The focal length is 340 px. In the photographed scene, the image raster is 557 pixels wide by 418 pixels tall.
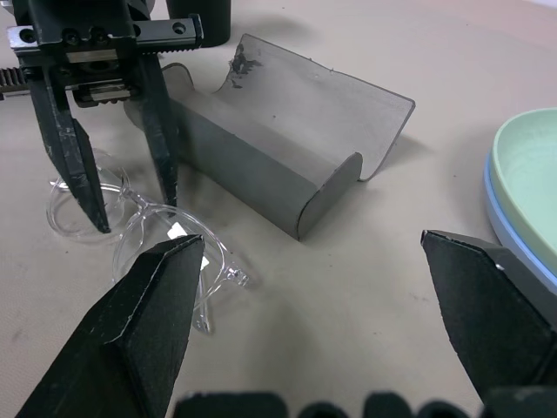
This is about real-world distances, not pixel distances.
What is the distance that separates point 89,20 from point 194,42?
45mm

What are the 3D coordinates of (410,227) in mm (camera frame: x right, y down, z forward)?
(72, 10, 181)

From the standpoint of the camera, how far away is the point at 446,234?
0.307 ft

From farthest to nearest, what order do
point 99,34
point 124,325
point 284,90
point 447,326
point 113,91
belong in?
point 284,90 > point 113,91 > point 99,34 > point 447,326 > point 124,325

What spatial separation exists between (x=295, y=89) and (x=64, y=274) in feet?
0.56

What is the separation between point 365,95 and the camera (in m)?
0.20

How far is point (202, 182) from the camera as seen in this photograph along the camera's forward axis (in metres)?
0.20

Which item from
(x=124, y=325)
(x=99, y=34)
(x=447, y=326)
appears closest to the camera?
(x=124, y=325)

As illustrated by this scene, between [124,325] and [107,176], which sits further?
[107,176]

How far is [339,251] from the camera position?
0.17m

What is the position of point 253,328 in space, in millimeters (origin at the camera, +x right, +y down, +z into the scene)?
(-8, 49, 141)

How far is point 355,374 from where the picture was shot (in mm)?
131

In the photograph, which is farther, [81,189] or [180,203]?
[180,203]

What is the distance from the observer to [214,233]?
6.78 inches

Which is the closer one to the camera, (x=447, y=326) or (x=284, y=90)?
(x=447, y=326)

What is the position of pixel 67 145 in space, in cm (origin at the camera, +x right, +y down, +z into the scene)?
(-8.7, -2.7, 14.5)

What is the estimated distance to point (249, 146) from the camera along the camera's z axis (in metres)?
0.17

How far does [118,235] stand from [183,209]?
34mm

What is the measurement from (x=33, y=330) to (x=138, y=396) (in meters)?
0.10

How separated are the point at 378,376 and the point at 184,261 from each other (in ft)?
0.30

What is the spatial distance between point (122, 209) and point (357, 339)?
0.13 meters

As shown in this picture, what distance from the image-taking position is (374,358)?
13.5 centimetres

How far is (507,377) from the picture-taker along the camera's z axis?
2.65 inches
